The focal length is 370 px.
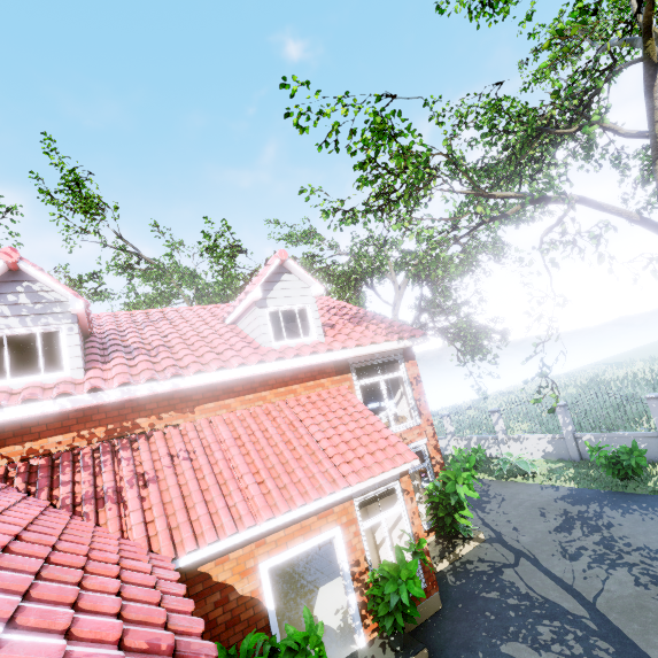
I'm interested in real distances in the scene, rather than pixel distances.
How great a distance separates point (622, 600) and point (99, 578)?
9.26 meters

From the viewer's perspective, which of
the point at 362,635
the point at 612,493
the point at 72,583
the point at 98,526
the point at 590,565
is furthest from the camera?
the point at 612,493

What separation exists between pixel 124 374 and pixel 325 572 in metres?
7.79

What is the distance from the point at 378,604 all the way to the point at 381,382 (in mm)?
6057

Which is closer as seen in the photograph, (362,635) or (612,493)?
(362,635)

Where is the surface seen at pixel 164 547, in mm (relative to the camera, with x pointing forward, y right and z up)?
(5906, -2627, -3498)

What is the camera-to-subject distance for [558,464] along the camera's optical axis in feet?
50.7

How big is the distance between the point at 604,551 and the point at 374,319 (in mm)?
8960

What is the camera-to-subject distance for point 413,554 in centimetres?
716

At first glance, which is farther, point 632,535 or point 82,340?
point 632,535

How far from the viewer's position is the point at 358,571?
7520 mm

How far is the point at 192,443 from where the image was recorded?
8049mm

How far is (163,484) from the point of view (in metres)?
7.10

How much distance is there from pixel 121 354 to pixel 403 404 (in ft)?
29.9

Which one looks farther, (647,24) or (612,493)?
(612,493)

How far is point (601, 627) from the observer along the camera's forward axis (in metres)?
6.60

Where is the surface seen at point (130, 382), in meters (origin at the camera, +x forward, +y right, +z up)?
(7.68, -4.11, -1.12)

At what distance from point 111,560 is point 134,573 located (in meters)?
0.49

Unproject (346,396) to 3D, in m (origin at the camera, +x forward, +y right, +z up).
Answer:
(10.52, 0.50, -1.95)

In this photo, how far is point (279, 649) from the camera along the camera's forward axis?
5.86 m

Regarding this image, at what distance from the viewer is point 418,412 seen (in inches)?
475

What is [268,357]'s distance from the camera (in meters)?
9.55

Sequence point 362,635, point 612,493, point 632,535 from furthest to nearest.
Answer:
1. point 612,493
2. point 632,535
3. point 362,635
